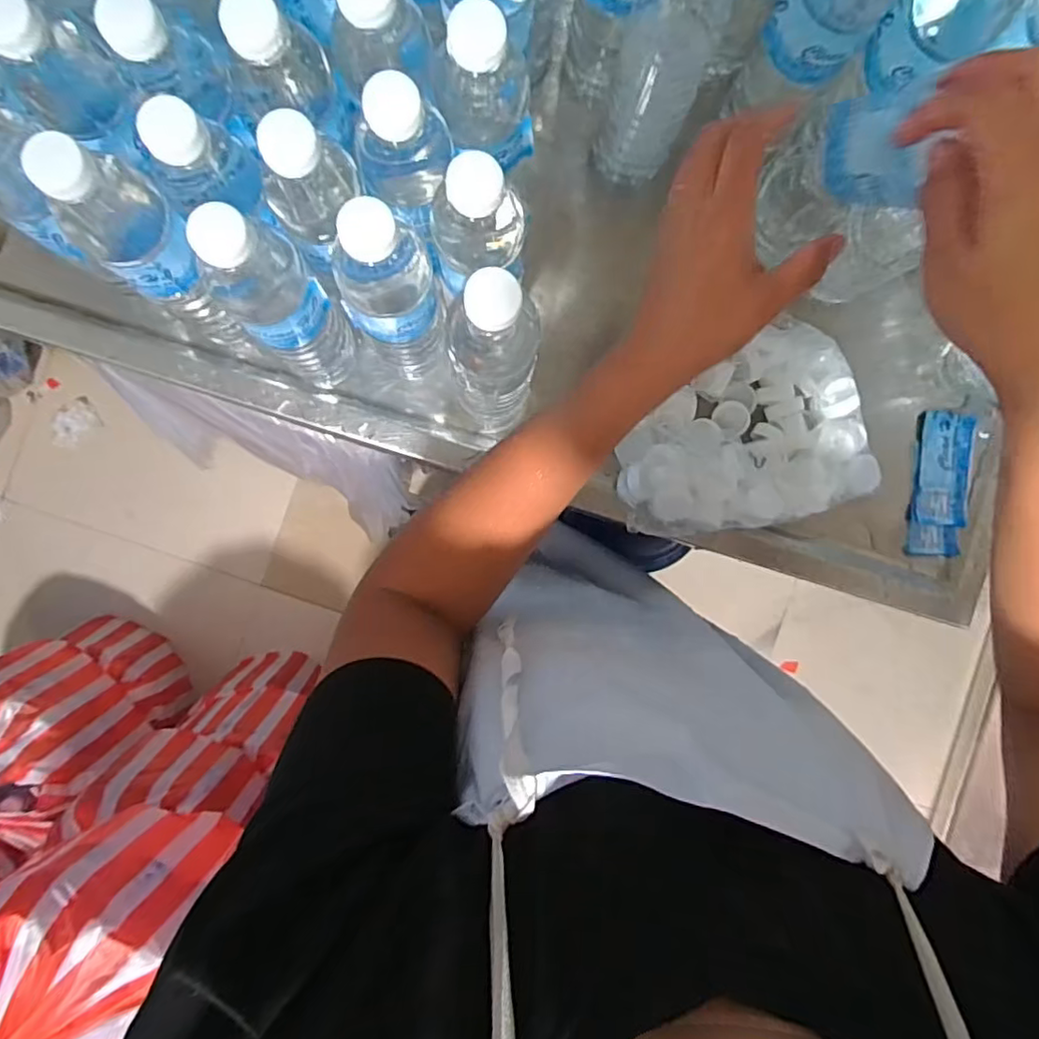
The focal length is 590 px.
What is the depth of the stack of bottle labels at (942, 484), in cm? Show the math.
Edges: (950, 410), (932, 557)
True span ≈ 13.3 cm
Apparent span = √((950 − 932)² + (557 − 410)²) = 148 px
Distance from the camera = focal length × true span ÷ apparent span = 590 × 13.3 ÷ 148 = 53.0 cm
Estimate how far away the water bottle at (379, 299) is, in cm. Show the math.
Edges: (357, 196), (419, 379)
True span ≈ 13.5 cm
Apparent span = √((419 − 357)² + (379 − 196)²) = 193 px
Distance from the camera = focal length × true span ÷ apparent span = 590 × 13.5 ÷ 193 = 41.3 cm
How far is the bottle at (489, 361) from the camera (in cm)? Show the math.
Edges: (494, 266), (494, 435)
True span ≈ 11.9 cm
Apparent span = 435 − 266 = 169 px
Distance from the camera = focal length × true span ÷ apparent span = 590 × 11.9 ÷ 169 = 41.5 cm
